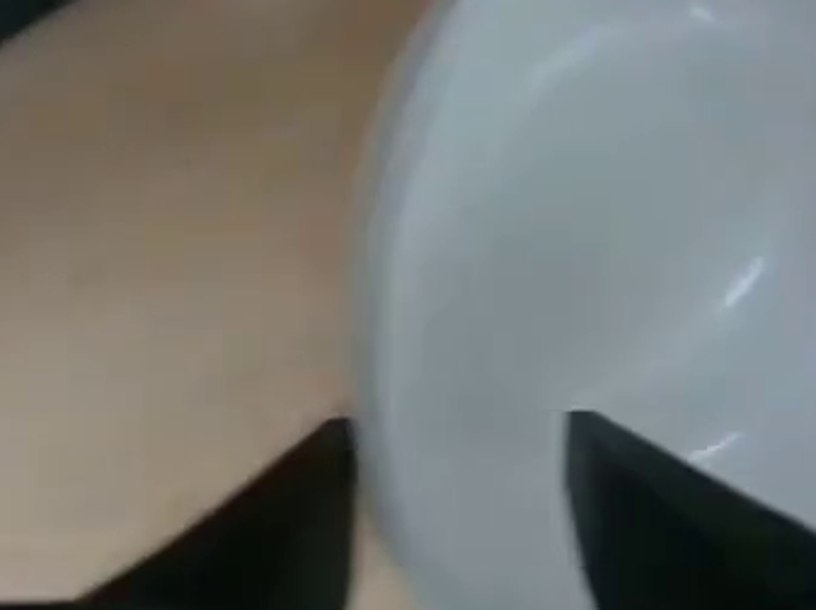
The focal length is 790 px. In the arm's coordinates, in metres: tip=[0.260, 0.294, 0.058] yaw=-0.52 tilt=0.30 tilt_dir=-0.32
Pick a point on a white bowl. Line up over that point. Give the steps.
White bowl: pixel (761, 204)
Spot straight below the gripper: (397, 379)
Error right in the picture ~ 0.079 m
Error up in the picture ~ 0.025 m
Picture right, in the arm's axes = (cos(yaw), sin(yaw)) = (cos(-0.52), sin(-0.52)) = (0.868, -0.497)
Picture up, in the arm's axes = (-sin(yaw), cos(yaw)) = (0.497, 0.868)
Move = error right * picture right + error up * picture up = 0.079 * (0.868, -0.497) + 0.025 * (0.497, 0.868) = (0.081, -0.018) m
Target = tip + move = (0.260, 0.294) + (0.081, -0.018) = (0.341, 0.276) m
Length of the move = sqrt(0.081**2 + (-0.018)**2) = 0.083 m
Lined up before moving (within 0.02 m)? 0.083 >= 0.02, so no
